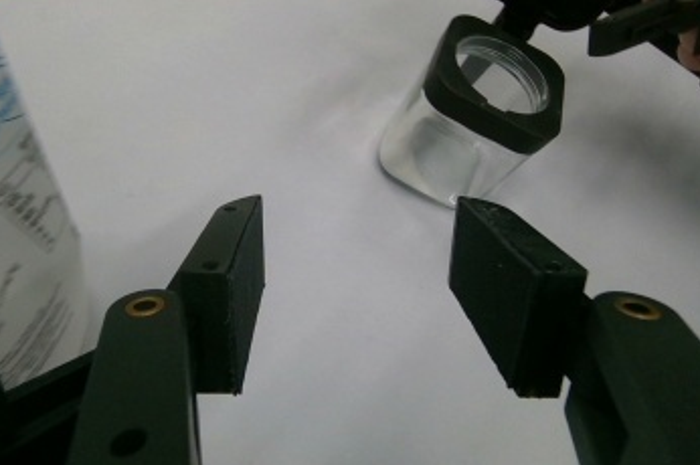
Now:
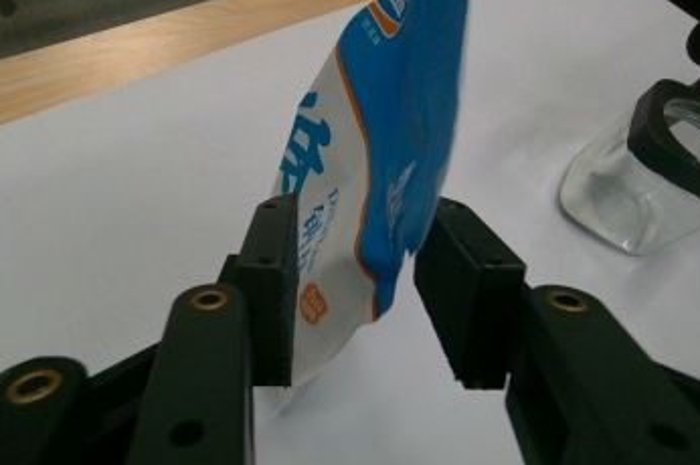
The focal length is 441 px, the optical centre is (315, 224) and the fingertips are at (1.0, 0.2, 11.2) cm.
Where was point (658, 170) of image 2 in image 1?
[456, 118]
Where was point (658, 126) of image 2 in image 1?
[448, 70]
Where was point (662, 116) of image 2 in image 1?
[454, 58]
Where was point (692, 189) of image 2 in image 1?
[490, 134]
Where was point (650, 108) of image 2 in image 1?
[441, 50]
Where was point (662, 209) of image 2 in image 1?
[489, 155]
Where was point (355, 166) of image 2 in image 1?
out of view
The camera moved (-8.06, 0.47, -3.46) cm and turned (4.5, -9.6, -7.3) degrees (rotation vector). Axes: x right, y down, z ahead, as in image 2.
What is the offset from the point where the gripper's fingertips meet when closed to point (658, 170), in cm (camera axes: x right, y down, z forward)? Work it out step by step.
Match in image 1: (456, 118)
Lens distortion: small
With the camera's turn undone = (456, 118) rotated by (-4.5, 9.6, 7.3) degrees = (551, 172)
Disparity in x = 551 - 658 = -107 px
Pixels from centre = 551 - 315 = 236 px
Depth = (focal length · move right - pixels from centre · move ahead) / disparity = (441 · (-8.06) - 236 · (-3.46)) / (-107) = (-3554.46 - (-816.56)) / (-107) = -2737.9 / (-107) = 25.6 cm
Right of the camera ≈ 20.2 cm
Down from the camera ≈ -3.2 cm
From the fingertips = (right, down, depth) - fingertips = (20.2, -3.2, 25.6) - (1.0, 0.2, 11.2) = (19.2, -3.4, 14.4) cm
Between the fingers? no
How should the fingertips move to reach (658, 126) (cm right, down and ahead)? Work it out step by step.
Match in image 1: (448, 70)
Lens distortion: small
With the camera's turn undone = (448, 70) rotated by (-4.5, 9.6, 7.3) degrees = (547, 122)
Disparity in x = 547 - 658 = -111 px
Pixels from centre = 547 - 315 = 232 px
Depth = (focal length · move right - pixels from centre · move ahead) / disparity = (441 · (-8.06) - 232 · (-3.46)) / (-111) = (-3554.46 - (-802.72)) / (-111) = -2751.74 / (-111) = 24.8 cm
Right of the camera ≈ 19.5 cm
Down from the camera ≈ -5.6 cm
From the fingertips = (right, down, depth) - fingertips = (19.5, -5.6, 24.8) - (1.0, 0.2, 11.2) = (18.5, -5.8, 13.6) cm
Between the fingers? no
